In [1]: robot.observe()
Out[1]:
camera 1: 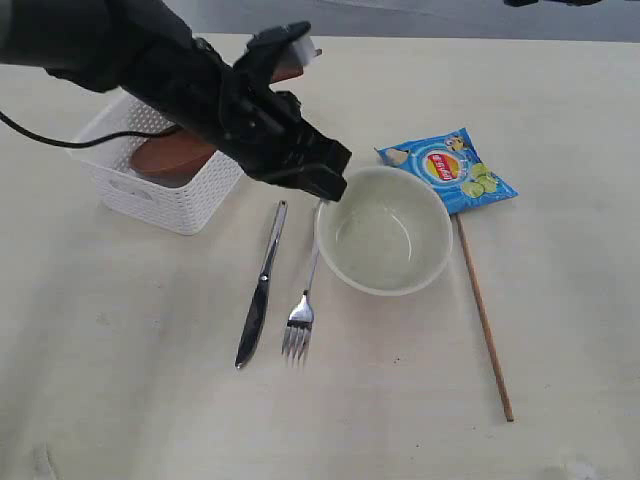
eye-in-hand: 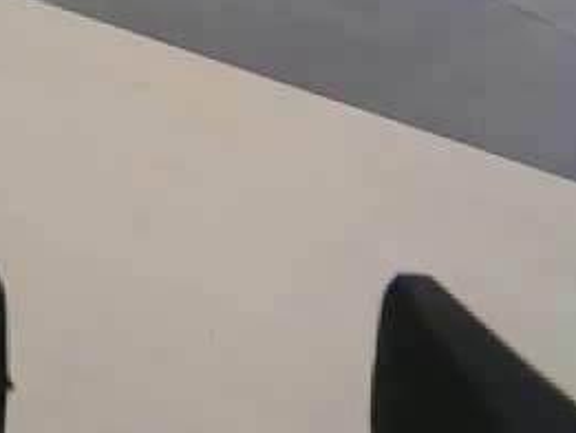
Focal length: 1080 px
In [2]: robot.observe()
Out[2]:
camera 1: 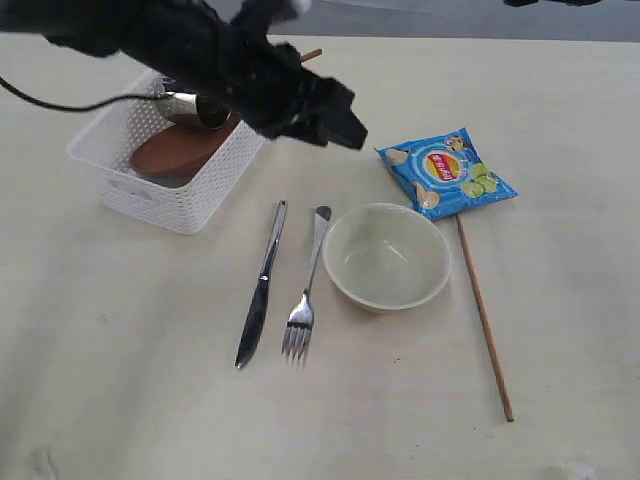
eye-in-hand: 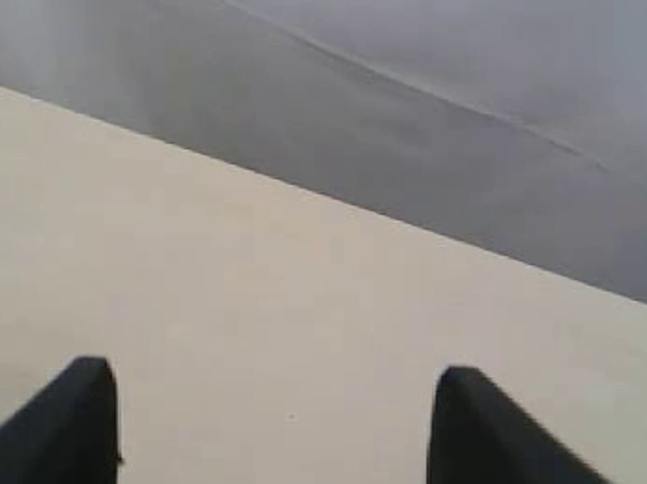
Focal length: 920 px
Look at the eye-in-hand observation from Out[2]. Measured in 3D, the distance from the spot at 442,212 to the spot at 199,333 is forty-nine centimetres.
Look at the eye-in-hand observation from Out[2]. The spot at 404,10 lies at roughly eighty-one centimetres from the camera.
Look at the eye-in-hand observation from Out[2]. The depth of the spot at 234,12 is eighty-eight centimetres.
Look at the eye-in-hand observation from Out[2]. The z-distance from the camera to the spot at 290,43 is eighty-eight centimetres.
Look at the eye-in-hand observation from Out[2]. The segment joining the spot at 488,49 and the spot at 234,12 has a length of twenty-five centimetres.
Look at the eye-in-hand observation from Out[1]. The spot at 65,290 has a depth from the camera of forty-eight centimetres.
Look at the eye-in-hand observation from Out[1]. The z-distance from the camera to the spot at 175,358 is forty-seven centimetres.
